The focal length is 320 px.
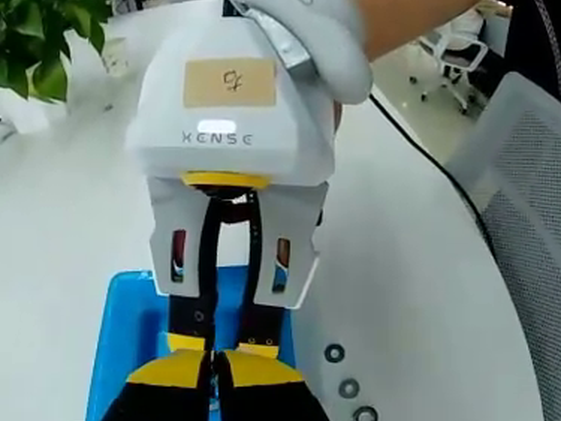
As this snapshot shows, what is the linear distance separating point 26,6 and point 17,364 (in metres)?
0.438

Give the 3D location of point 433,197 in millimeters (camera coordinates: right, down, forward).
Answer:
(177, -15, 334)

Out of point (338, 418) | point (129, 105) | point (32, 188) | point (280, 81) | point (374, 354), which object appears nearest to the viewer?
point (280, 81)

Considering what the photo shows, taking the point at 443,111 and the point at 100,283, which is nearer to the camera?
the point at 100,283

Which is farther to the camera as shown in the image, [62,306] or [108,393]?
[62,306]

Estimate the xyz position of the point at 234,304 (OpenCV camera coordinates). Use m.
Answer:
(-0.033, 0.071, 0.229)

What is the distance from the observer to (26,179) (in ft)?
1.142

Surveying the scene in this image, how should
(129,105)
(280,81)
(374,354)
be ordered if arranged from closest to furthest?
(280,81), (374,354), (129,105)

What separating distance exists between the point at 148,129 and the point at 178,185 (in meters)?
0.063

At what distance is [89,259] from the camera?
26.4 cm

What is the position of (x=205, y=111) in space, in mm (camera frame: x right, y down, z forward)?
(-19, -26, 79)

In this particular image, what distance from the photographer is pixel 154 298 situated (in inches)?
8.67

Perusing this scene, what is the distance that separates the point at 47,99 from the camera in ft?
1.226

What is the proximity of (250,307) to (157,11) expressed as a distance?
150.0 cm

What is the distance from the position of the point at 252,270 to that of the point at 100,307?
0.166m

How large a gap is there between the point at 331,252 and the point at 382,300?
0.210 ft

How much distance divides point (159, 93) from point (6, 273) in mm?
318

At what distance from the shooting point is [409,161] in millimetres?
378

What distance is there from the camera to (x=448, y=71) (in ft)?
6.754

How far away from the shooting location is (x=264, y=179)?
0.306ft

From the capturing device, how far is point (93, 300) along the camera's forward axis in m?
0.235

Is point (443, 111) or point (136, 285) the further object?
point (443, 111)

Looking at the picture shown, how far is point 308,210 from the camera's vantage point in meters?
0.147
